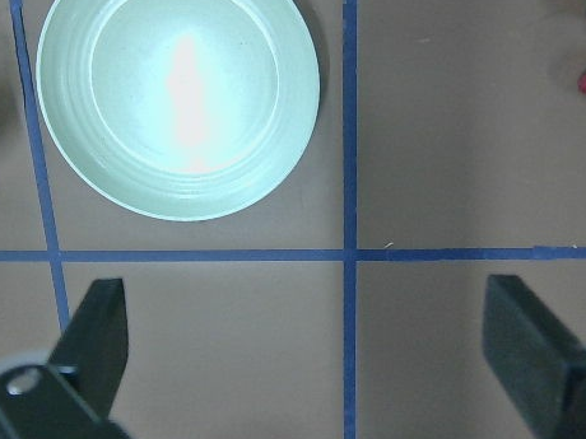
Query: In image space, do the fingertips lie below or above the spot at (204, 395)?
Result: Above.
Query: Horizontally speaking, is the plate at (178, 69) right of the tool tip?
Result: no
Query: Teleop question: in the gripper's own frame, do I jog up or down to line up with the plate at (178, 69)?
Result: Up.
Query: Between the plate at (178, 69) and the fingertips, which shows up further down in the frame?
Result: The fingertips.
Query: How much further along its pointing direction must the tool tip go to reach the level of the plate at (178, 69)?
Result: About 0.277 metres.
